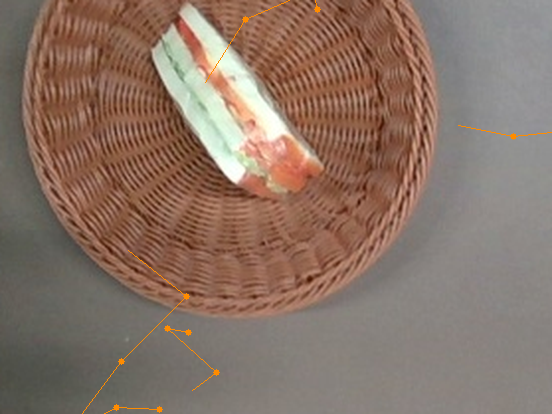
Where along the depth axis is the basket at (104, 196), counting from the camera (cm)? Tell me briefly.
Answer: Estimated at 60.3 centimetres.
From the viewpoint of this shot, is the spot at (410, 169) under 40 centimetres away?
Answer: No
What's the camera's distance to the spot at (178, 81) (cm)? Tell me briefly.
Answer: Looks like 57.4 centimetres.
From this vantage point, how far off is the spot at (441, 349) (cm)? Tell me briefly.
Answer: Roughly 62.8 centimetres.
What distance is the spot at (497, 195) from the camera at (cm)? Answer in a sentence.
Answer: The camera is 60.9 centimetres from the spot at (497, 195).
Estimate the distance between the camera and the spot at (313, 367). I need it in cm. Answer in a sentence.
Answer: It's roughly 63.8 centimetres from the lens.
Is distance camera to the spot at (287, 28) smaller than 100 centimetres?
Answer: Yes
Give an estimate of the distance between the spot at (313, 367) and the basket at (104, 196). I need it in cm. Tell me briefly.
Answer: ~21.9 centimetres
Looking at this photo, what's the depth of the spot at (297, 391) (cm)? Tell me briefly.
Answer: 64.2 centimetres.
